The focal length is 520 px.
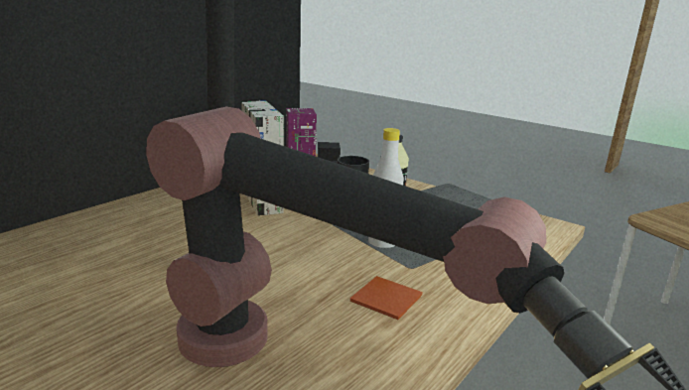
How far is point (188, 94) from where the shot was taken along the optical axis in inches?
50.53

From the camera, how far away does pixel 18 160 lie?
3.314 ft

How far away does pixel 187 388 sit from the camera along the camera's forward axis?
2.121 ft

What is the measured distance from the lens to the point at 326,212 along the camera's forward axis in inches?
23.85

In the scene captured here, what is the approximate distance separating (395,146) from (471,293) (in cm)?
43.3

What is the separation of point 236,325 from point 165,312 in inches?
6.38

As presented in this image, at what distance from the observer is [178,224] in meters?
1.090

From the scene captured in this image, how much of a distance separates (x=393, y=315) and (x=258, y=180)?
336 millimetres

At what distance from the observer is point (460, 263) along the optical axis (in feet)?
1.939

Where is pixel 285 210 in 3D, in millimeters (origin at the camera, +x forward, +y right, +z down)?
(1184, -134, 36)

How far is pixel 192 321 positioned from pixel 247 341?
78mm

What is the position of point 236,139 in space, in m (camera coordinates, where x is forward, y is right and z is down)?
(0.617, -0.128, -0.066)

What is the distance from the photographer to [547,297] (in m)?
0.540

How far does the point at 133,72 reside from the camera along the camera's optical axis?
1.155 meters

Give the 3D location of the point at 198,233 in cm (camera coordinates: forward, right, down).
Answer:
(64.4, -18.2, 4.8)

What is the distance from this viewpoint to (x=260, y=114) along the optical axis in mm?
1088

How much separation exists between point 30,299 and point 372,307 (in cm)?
53.8

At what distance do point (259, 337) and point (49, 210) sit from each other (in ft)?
2.124
